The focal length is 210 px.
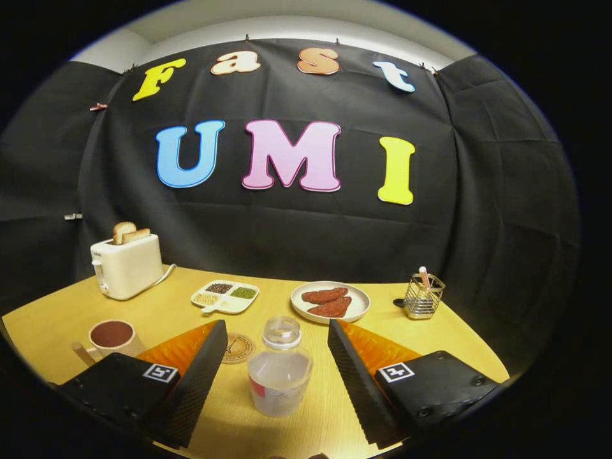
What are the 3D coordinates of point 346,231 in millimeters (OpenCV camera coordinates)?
(147, 8, 747)

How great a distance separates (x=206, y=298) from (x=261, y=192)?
44.5cm

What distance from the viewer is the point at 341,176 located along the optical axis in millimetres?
720

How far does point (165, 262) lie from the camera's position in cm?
72.2

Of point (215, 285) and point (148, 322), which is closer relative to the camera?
point (148, 322)

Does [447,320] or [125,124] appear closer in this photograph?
[447,320]

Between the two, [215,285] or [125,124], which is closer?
[215,285]

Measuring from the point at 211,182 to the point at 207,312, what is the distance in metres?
0.530

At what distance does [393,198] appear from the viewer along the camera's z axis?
29.21 inches

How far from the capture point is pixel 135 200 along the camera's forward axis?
67.8 cm

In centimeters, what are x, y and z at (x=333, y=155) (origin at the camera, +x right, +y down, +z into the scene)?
(10.3, -30.3, 70.8)

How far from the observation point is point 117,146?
0.626 m

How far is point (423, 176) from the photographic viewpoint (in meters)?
0.739

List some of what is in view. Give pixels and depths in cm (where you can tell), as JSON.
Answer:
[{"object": "round brown coaster", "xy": [239, 347], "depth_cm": 28.2}, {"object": "white toaster", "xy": [126, 264], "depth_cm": 37.4}, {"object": "plate", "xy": [356, 310], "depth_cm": 45.3}, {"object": "wooden table", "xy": [168, 306], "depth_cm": 39.3}, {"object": "wire holder", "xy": [422, 297]}, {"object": "small clear bottle", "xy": [279, 368]}]

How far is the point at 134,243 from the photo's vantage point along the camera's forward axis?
1.349 ft

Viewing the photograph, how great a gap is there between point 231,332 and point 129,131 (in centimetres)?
109.3

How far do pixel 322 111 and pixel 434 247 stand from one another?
77.4cm

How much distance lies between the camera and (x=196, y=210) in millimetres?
705
